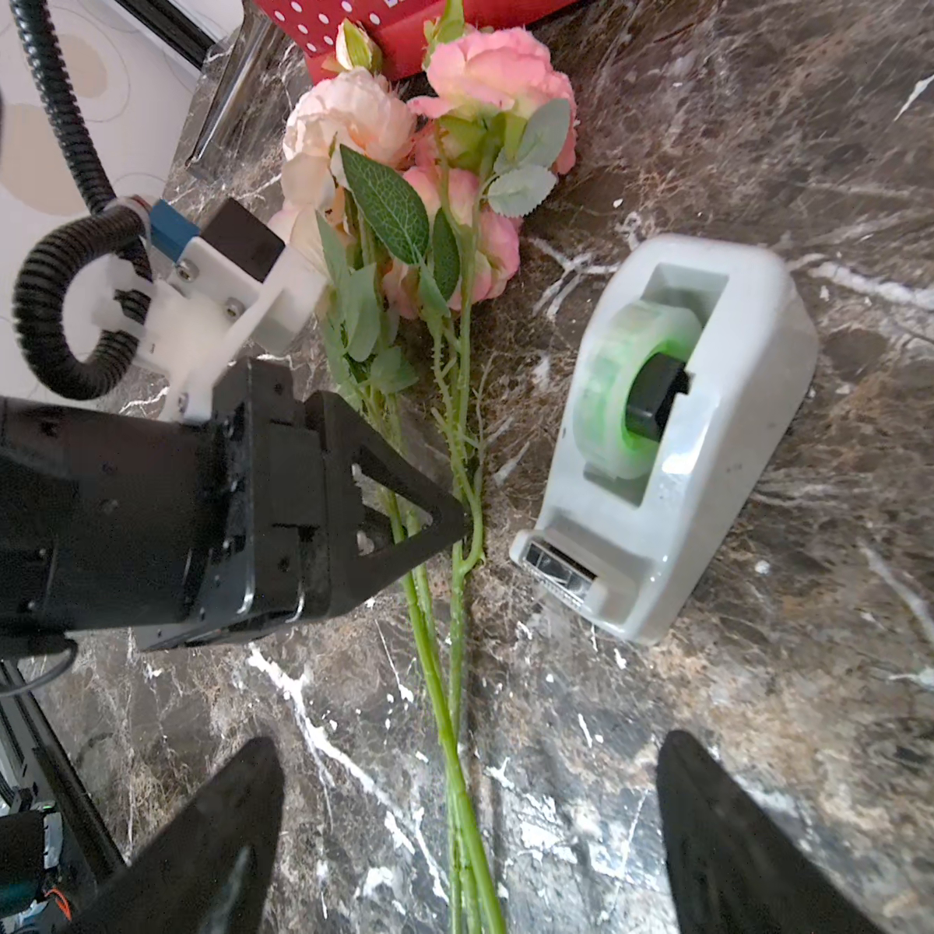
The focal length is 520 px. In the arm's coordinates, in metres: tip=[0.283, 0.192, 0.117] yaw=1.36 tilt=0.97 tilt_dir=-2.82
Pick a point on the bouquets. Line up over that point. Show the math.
Bouquets: at (436, 243)
Spot straight below the gripper: (661, 713)
Error right in the picture ≈ -0.055 m
Error up in the picture ≈ 0.168 m
Picture right, in the arm's axes = (cos(yaw), sin(yaw)) = (cos(1.36), sin(1.36)) = (0.209, 0.978)
Picture up, in the arm's axes = (-sin(yaw), cos(yaw)) = (-0.978, 0.209)
Move = error right * picture right + error up * picture up = -0.055 * (0.209, 0.978) + 0.168 * (-0.978, 0.209) = (-0.176, -0.019) m
New position = tip + move = (0.283, 0.192) + (-0.176, -0.019) = (0.107, 0.173) m
Length of the move = sqrt((-0.176)^2 + (-0.019)^2) = 0.177 m
Already lined up (within 0.02 m)? 0.177 >= 0.02, so no
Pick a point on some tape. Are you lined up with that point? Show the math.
Tape: at (608, 409)
Spot straight below the gripper: (661, 713)
Error right in the picture ≈ 0.014 m, ignoring height (the point only appears left of the landing spot because of the viewpoint)
Error up in the picture ≈ 0.079 m
Picture right, in the arm's axes = (cos(yaw), sin(yaw)) = (cos(1.36), sin(1.36)) = (0.209, 0.978)
Picture up, in the arm's axes = (-sin(yaw), cos(yaw)) = (-0.978, 0.209)
Move = error right * picture right + error up * picture up = 0.014 * (0.209, 0.978) + 0.079 * (-0.978, 0.209) = (-0.074, 0.030) m
New position = tip + move = (0.283, 0.192) + (-0.074, 0.030) = (0.209, 0.222) m
Length of the move = sqrt((-0.074)^2 + 0.030^2) = 0.080 m
Lined up (within 0.02 m)? 0.080 >= 0.02, so no
